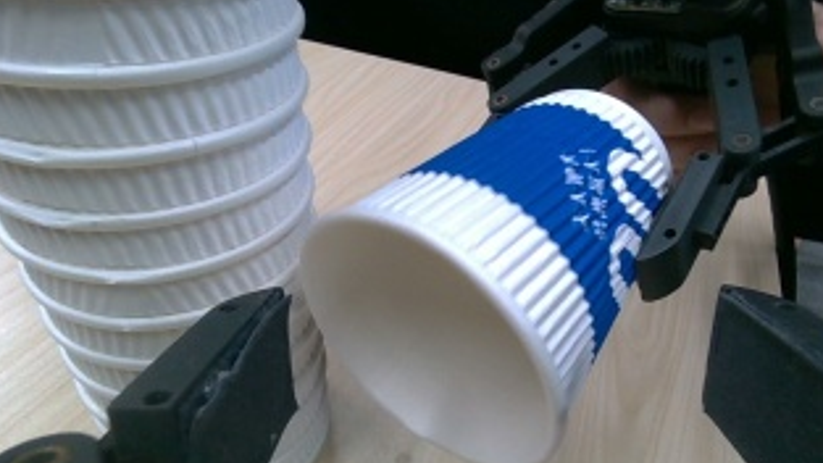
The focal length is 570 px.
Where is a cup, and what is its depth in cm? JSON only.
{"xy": [469, 269], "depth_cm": 11.0}
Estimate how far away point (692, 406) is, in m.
0.25
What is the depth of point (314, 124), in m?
0.43
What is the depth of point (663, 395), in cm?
25.7
